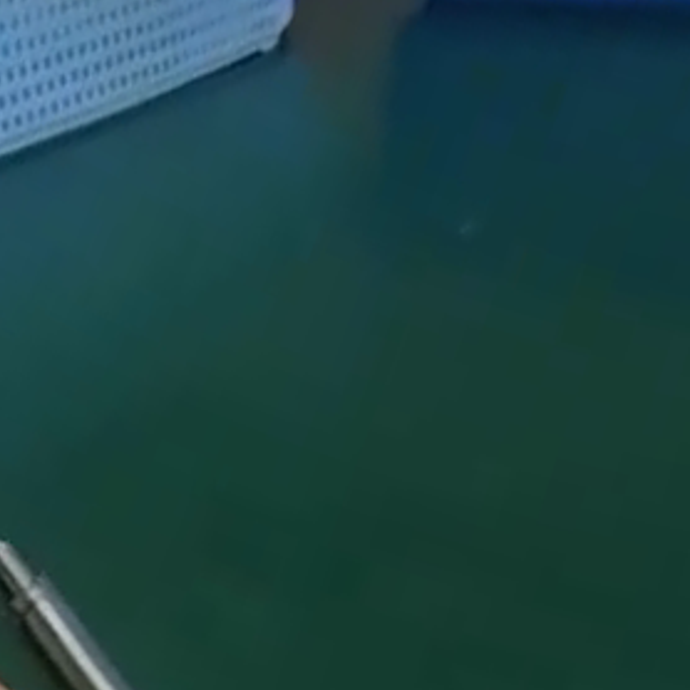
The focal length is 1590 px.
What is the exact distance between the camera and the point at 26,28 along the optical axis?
0.530m

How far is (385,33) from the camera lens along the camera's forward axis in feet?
2.134

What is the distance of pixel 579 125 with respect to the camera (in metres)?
0.608

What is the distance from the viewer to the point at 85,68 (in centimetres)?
55.9

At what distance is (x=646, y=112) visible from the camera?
59.1cm

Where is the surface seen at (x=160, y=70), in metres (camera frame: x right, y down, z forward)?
(-0.067, -0.100, 0.586)

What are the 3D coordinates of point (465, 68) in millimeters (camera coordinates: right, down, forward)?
(48, -110, 629)

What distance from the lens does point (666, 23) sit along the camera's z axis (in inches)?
22.44

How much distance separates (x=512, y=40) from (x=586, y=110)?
0.141ft

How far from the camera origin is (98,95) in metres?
0.570

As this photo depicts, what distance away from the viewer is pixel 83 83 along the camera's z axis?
0.562 metres

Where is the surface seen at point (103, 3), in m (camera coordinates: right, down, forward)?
(-0.083, -0.118, 0.554)

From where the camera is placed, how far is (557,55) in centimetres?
60.5
